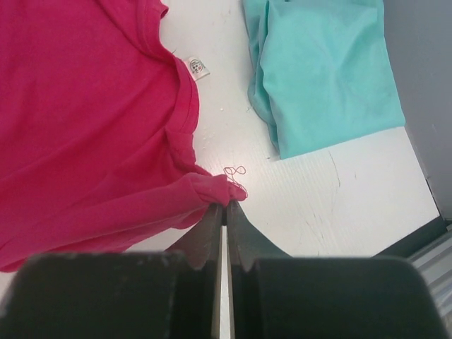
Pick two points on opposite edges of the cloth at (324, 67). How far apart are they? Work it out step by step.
Physical size ≈ 18.7 cm
Edge pixels: (251, 81), (387, 56)
Apparent size = √((387 − 251)² + (81 − 56)²) = 138 px
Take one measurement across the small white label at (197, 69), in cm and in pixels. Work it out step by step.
Physical size ≈ 3.0 cm
Edge pixels: (191, 56), (202, 77)
Apparent size = √((202 − 191)² + (77 − 56)²) = 24 px
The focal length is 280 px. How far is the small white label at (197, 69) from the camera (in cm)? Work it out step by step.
Distance from the camera = focal length × physical size / apparent size = 280 × 3.0 / 24 = 35.0 cm
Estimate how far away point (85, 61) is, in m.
0.304
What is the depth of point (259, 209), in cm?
34.2
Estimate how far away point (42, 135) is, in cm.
28.4
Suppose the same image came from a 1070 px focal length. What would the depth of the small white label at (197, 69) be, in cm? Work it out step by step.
Distance from the camera = focal length × physical size / apparent size = 1070 × 3.0 / 24 = 133.8 cm
